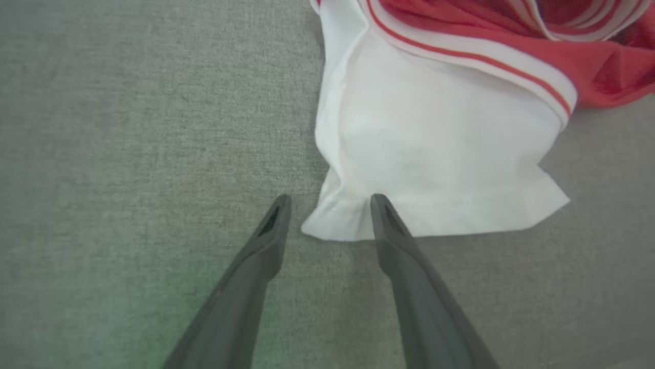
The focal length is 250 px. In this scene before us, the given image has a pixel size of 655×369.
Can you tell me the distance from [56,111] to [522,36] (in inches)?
8.56

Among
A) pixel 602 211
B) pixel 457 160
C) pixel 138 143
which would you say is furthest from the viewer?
pixel 602 211

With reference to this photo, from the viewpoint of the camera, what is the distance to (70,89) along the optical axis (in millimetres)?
95

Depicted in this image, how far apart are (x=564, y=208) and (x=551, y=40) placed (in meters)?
0.09

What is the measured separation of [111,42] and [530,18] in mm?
205

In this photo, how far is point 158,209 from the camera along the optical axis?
90 mm

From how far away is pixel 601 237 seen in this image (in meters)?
0.14

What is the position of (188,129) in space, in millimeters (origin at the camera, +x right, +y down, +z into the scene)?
(-58, -27, 101)

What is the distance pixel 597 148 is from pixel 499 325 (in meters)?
0.16

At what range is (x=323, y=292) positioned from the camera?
0.10 meters

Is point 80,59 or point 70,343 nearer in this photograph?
point 70,343

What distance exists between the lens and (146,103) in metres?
0.10

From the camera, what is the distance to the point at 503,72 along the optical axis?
123mm

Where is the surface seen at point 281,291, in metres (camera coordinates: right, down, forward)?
(-0.017, 0.036, 0.093)

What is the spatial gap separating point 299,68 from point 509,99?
11.1 centimetres

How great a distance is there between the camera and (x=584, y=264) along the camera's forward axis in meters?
0.13

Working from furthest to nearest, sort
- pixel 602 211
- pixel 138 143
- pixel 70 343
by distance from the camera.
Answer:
pixel 602 211, pixel 138 143, pixel 70 343

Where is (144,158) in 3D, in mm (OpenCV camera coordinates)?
(-72, -14, 94)

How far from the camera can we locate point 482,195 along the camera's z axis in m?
0.12

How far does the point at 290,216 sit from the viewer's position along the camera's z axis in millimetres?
95

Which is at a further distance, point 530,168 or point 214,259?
point 530,168

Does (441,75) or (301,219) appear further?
(441,75)

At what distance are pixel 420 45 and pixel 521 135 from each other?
71mm
